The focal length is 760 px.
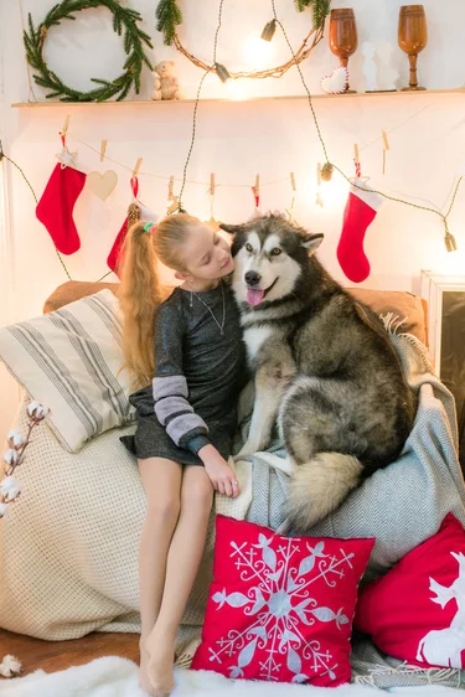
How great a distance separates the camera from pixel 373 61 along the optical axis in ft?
9.40

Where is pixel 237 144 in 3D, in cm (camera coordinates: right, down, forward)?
(2, -83, 309)

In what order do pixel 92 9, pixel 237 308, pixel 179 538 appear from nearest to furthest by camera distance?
1. pixel 179 538
2. pixel 237 308
3. pixel 92 9

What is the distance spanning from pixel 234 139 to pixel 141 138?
0.39 meters

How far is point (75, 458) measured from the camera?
2.24 m

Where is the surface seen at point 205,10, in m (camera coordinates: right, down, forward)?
(-0.11, -1.32, 2.98)

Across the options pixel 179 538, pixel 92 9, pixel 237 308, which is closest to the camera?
pixel 179 538

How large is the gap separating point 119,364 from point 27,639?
34.8 inches

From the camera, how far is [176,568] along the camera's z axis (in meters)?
1.98

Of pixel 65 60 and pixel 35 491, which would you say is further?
pixel 65 60

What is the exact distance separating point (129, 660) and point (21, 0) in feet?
8.26

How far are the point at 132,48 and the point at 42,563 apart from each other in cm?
197

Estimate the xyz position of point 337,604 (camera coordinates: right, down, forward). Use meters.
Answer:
(0.27, 0.67, 1.99)

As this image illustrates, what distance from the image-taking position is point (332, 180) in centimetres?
308

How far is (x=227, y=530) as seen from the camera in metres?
2.06

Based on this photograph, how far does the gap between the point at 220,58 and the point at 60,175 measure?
789mm

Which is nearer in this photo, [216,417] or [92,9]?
[216,417]

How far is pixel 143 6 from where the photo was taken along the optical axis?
119 inches

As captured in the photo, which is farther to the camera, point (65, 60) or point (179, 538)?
point (65, 60)

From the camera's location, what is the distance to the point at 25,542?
223cm

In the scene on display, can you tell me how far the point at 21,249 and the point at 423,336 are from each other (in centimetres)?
172

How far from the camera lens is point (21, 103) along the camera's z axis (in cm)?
307

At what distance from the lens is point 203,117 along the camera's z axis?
3.08 m
